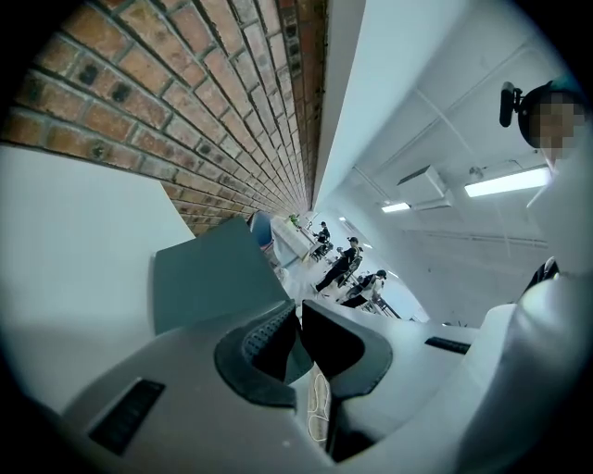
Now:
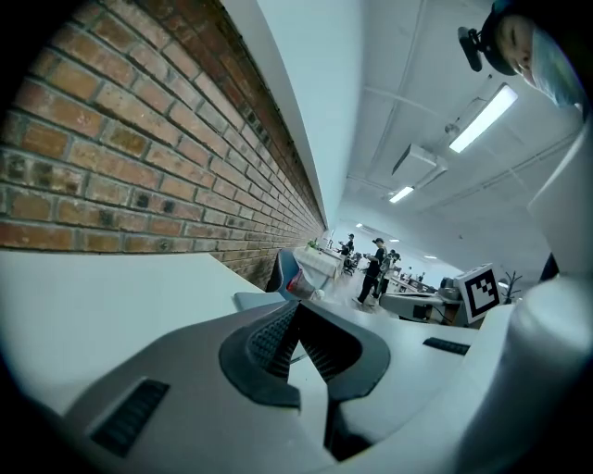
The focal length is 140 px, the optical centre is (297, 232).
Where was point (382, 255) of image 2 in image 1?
[353, 254]
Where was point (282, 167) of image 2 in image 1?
[298, 113]
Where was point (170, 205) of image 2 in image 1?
[125, 90]
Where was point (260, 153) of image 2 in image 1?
[281, 79]
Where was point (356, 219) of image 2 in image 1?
[342, 212]
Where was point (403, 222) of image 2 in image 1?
[384, 233]
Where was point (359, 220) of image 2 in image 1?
[344, 214]
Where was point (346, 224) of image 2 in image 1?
[330, 213]
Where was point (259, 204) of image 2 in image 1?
[253, 143]
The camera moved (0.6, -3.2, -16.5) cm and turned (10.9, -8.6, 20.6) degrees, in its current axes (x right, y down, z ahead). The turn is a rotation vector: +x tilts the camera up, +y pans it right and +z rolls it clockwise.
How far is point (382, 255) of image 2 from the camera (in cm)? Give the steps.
Same point in image 1: (353, 254)
Lens distortion: too large to triangulate
Depth ~ 301.6 cm
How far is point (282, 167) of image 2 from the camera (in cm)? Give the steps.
Same point in image 1: (298, 113)
Lens distortion: too large to triangulate
Depth ~ 81.5 cm
